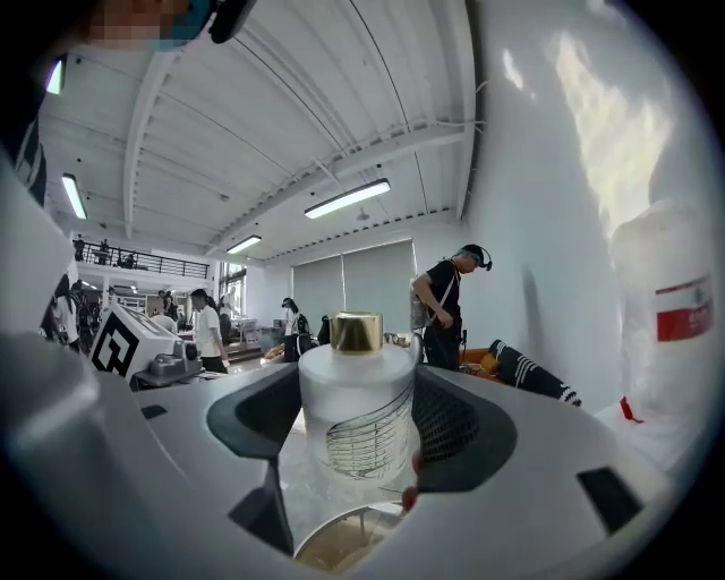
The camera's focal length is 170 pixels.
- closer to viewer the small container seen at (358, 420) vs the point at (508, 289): The small container seen at (358, 420).
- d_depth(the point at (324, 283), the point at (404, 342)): 1.1 meters.
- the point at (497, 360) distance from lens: 1.5 meters.
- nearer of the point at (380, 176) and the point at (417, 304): The point at (417, 304).
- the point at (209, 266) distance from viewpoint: 4.8 meters.
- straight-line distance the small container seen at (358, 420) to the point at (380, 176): 2.5 meters.
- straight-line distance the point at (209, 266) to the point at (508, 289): 7.6 meters.
